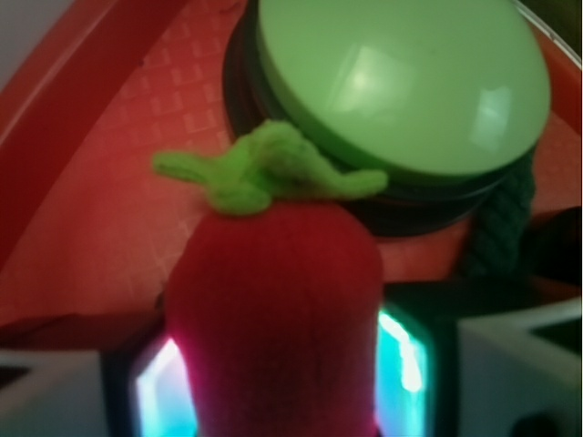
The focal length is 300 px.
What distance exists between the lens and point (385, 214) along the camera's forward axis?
0.071 metres

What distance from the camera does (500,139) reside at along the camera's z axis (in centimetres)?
5.7

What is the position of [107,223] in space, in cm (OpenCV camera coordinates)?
(-4.5, 0.0, 7.9)

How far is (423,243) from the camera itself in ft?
0.284

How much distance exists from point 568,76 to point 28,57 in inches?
6.77

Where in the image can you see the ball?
(274, 320)

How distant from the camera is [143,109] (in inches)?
3.36

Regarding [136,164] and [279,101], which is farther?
[136,164]

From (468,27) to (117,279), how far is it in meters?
0.101

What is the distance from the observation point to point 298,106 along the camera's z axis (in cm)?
5.8

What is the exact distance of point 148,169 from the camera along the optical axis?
0.083 metres

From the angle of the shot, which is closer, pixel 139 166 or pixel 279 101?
pixel 279 101

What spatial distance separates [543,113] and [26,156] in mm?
122

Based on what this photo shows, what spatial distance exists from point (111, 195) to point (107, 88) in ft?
0.102

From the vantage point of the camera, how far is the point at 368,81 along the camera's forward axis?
0.056 m

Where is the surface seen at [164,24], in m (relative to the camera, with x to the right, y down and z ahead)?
(-0.035, -0.062, 0.089)

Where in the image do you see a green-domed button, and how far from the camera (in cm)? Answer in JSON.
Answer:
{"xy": [400, 83], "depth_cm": 5.6}

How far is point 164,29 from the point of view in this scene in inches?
3.54
